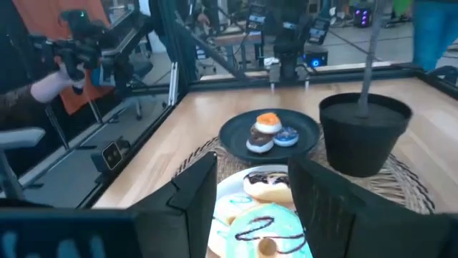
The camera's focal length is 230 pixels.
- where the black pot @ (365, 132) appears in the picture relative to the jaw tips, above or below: Above
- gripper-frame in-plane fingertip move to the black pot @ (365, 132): Right: 17 cm; down: 6 cm
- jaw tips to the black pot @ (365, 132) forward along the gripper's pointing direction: 19 cm
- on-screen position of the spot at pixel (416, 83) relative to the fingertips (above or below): Above
